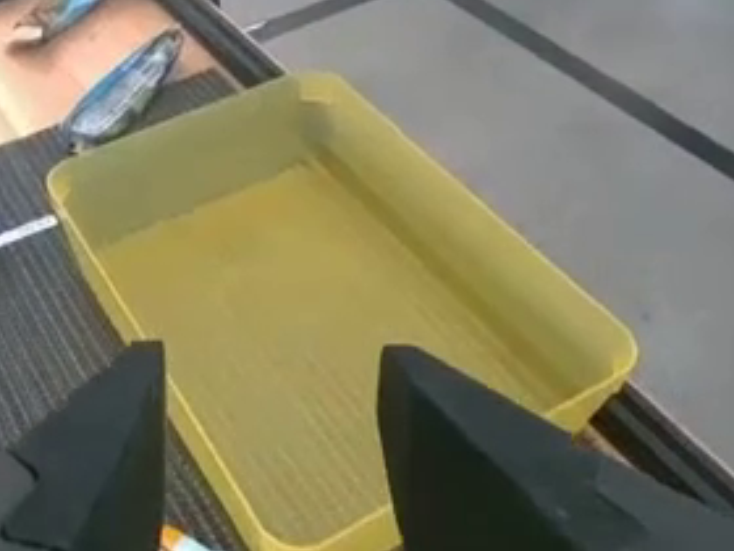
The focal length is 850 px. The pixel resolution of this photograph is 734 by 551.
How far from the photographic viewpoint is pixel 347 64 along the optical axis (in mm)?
2076

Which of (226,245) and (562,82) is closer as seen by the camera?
(226,245)

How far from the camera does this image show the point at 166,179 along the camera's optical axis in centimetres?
48.8

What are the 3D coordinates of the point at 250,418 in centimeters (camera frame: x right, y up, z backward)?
(-5.9, -7.1, -42.2)

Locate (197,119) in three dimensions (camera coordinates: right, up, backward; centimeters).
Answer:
(-9.8, 9.1, -48.1)

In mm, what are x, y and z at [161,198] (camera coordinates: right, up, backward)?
(-123, 46, -492)

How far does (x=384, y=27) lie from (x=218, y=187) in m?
1.778

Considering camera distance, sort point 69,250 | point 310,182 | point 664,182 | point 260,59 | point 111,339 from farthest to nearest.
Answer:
point 664,182 → point 260,59 → point 310,182 → point 69,250 → point 111,339

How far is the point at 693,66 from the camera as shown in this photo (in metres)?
2.124

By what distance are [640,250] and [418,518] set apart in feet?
5.546

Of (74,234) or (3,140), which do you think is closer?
(74,234)

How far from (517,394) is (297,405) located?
10.8 cm

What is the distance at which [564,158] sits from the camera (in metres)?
1.882

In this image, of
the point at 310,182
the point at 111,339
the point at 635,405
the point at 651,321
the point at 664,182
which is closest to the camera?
the point at 635,405

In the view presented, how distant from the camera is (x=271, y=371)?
44.4cm

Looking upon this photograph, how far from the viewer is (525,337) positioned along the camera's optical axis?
1.450 feet

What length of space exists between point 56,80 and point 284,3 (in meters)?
1.754

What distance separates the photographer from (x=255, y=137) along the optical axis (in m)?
0.513

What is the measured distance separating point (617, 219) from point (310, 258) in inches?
53.75

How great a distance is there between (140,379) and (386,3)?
2300mm

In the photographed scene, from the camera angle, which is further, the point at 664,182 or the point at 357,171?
the point at 664,182

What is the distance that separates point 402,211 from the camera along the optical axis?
494mm

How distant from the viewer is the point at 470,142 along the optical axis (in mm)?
1898
